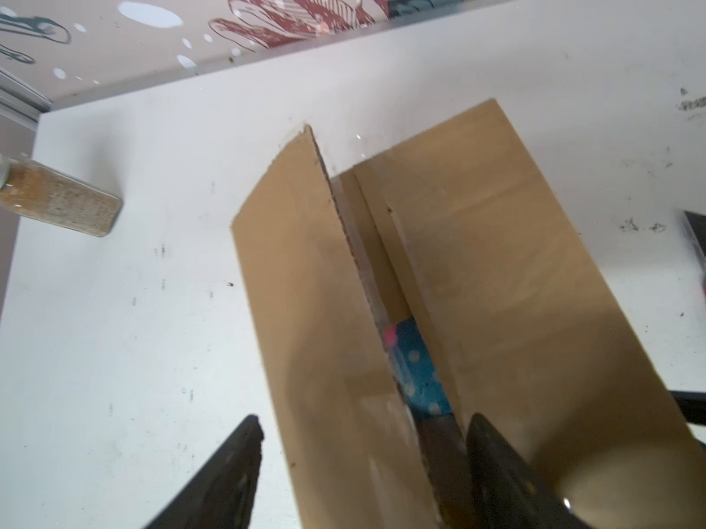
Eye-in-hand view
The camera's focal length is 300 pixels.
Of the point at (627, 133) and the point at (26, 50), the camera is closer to the point at (627, 133).
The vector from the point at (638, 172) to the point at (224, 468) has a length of 0.351 m.
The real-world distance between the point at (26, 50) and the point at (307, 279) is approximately 0.570 m.
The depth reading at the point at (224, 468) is 0.073 m.
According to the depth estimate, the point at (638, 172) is 0.249 m from the camera.
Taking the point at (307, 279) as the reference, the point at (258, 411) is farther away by 0.183 m.
